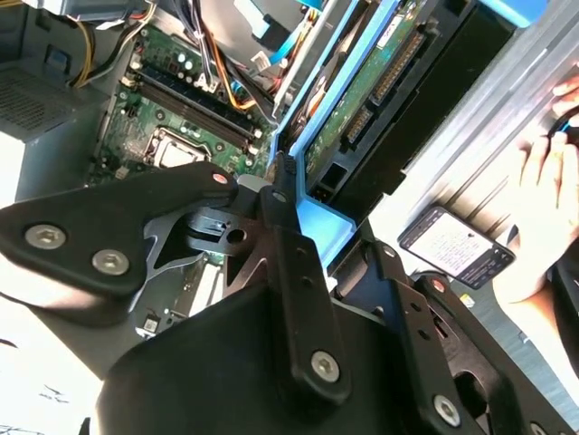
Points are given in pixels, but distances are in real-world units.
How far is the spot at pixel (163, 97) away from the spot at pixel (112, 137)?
8.7 cm
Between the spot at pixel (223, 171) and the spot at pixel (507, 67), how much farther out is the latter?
27.2 cm
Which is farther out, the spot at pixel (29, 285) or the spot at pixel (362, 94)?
the spot at pixel (362, 94)
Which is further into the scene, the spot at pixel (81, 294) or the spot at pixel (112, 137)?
the spot at pixel (112, 137)
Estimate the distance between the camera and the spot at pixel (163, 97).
38.8 cm
